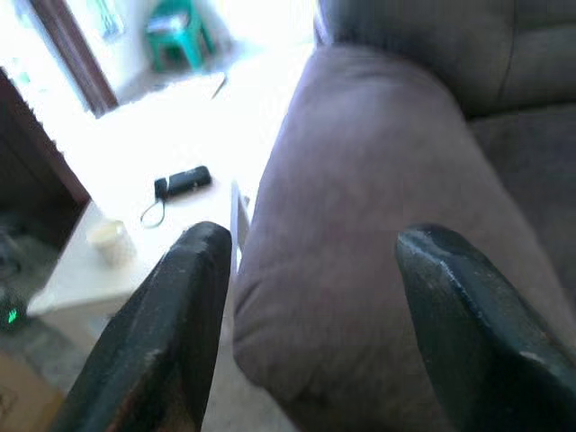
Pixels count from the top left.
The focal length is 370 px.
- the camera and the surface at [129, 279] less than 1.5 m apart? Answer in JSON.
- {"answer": true}
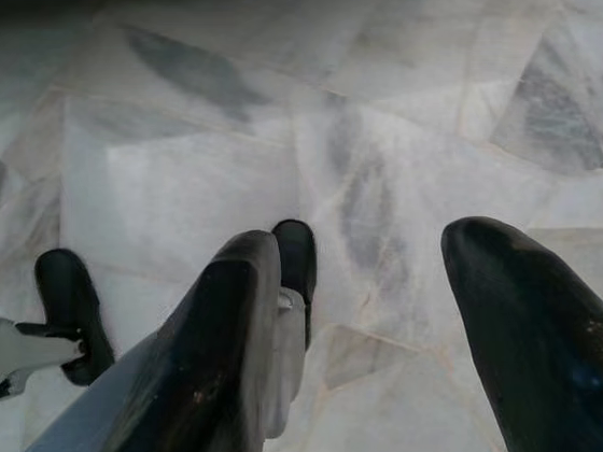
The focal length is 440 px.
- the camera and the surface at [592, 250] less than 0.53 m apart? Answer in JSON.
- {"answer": false}
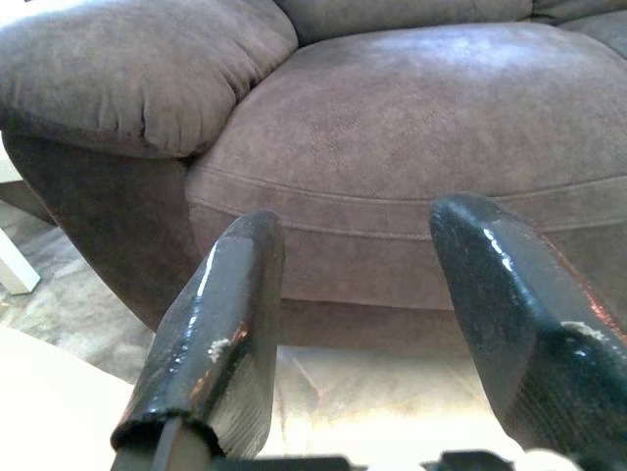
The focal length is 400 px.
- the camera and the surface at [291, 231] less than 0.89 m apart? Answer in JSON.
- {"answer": true}
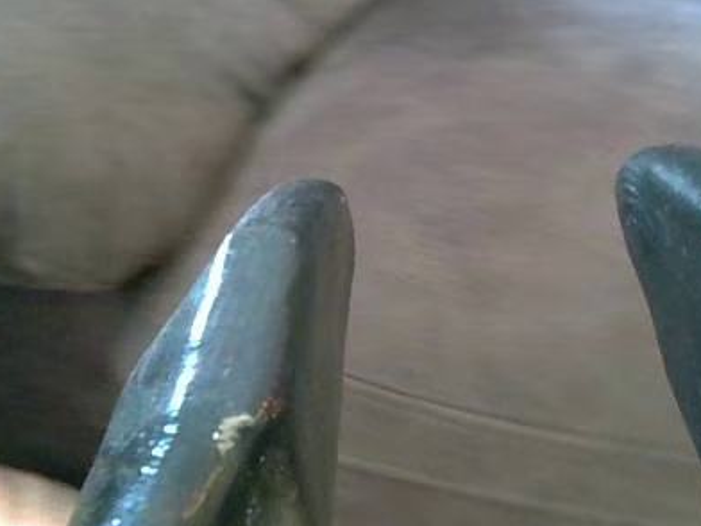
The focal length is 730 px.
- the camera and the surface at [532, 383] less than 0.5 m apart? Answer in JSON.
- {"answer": true}
